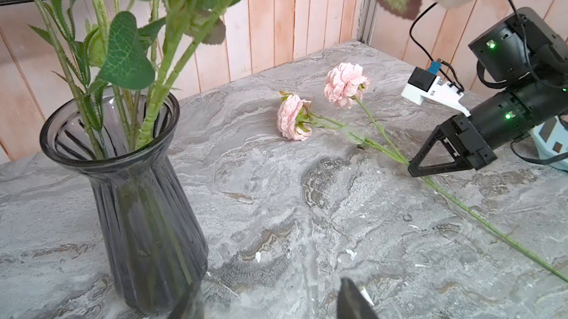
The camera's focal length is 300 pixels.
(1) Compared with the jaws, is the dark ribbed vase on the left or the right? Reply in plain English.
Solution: Relative to the gripper, the dark ribbed vase is on the left.
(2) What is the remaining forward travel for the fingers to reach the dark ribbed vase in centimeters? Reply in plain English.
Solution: For the fingertips to be even with the dark ribbed vase, the arm must advance 13.2 centimetres.
